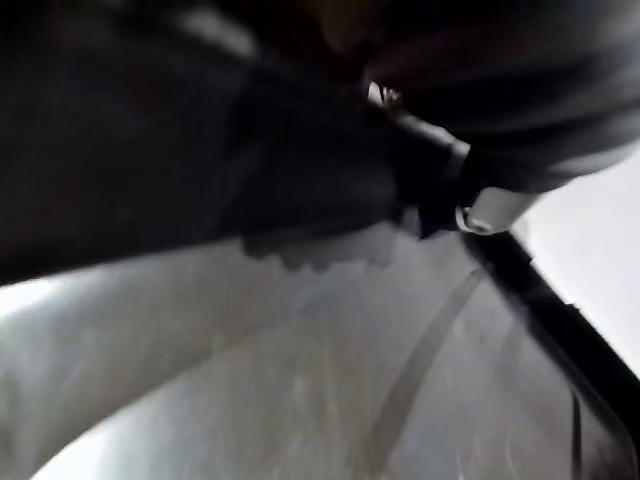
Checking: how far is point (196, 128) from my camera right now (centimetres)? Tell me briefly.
The range from the camera to point (196, 128) is 7.9 centimetres.
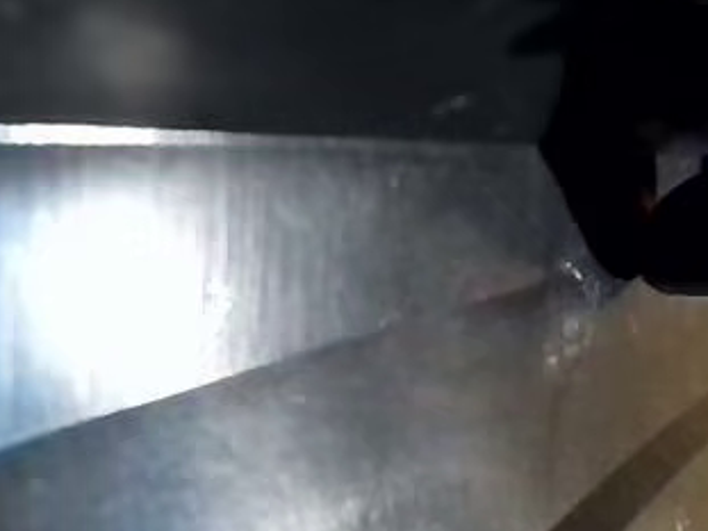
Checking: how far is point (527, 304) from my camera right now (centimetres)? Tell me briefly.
The range from the camera to point (527, 304) is 8.4 centimetres.
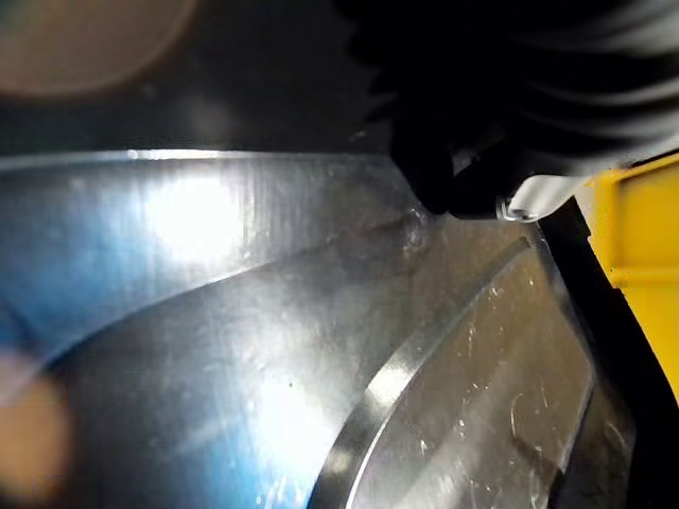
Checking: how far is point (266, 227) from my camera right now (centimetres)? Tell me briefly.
The range from the camera to point (266, 227) is 7.6 centimetres.
